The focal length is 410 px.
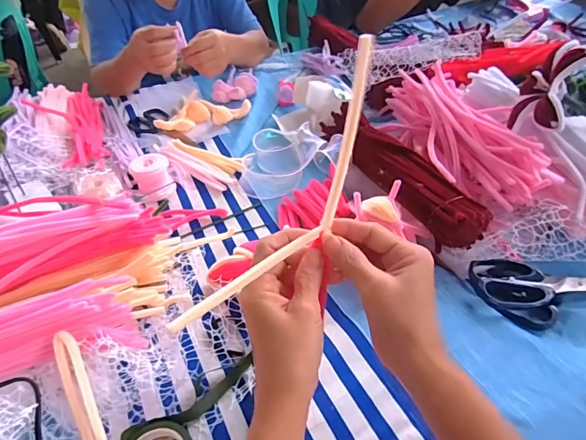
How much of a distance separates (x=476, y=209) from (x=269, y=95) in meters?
0.532

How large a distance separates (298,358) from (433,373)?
8.9 cm

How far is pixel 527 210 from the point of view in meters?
0.472

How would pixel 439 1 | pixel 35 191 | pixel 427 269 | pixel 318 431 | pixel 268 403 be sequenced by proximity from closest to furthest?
pixel 268 403
pixel 427 269
pixel 318 431
pixel 35 191
pixel 439 1

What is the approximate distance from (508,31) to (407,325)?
0.904 meters

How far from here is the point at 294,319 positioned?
0.916 ft

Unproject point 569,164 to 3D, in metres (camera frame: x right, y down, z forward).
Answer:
(0.315, -0.064, 0.470)

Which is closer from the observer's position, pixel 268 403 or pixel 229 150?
pixel 268 403

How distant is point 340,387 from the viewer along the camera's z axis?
375 millimetres

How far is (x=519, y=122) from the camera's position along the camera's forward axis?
50.3cm

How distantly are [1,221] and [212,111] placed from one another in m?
0.381

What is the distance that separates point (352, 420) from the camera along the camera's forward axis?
35.2 centimetres

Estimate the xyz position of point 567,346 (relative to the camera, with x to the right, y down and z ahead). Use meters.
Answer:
(0.253, 0.117, 0.380)

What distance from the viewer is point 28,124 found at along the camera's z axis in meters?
0.705

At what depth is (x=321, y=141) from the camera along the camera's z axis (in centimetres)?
61.7

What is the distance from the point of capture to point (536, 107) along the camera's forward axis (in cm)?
48.0

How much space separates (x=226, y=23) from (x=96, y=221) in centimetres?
76.1

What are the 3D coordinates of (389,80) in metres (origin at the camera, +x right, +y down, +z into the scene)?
(0.164, -0.239, 0.705)

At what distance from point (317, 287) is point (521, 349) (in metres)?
0.214

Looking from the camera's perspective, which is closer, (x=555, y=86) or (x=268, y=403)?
(x=268, y=403)

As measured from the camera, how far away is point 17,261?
1.371 feet

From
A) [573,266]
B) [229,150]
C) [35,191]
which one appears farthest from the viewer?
[229,150]

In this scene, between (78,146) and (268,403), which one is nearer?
(268,403)
